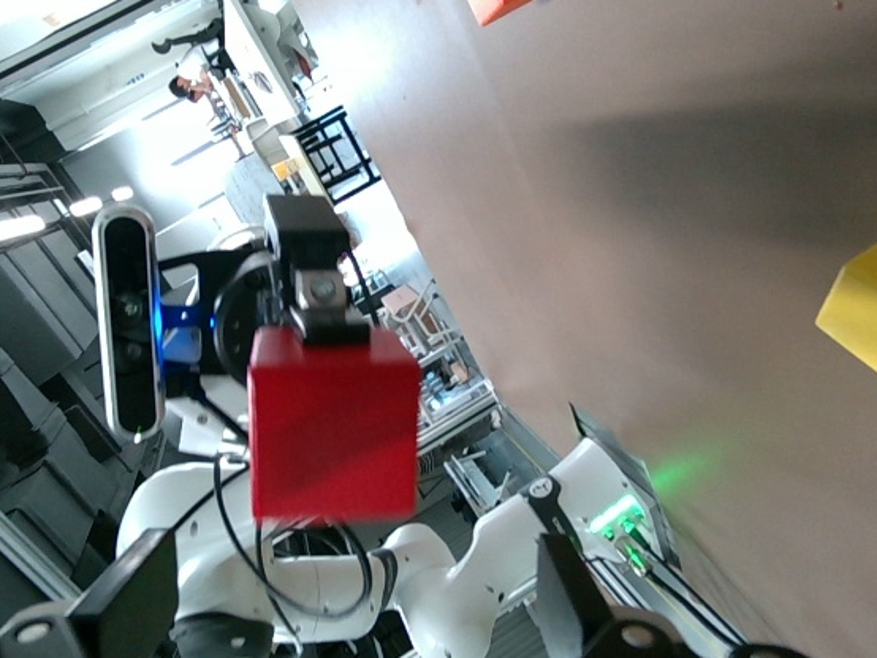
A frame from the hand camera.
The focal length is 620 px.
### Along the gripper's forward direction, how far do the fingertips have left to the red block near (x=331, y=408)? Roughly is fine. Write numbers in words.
seventy-one millimetres

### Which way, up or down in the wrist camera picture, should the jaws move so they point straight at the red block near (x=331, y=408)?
up

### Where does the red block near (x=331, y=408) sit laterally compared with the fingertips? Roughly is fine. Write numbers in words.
left by sixteen millimetres

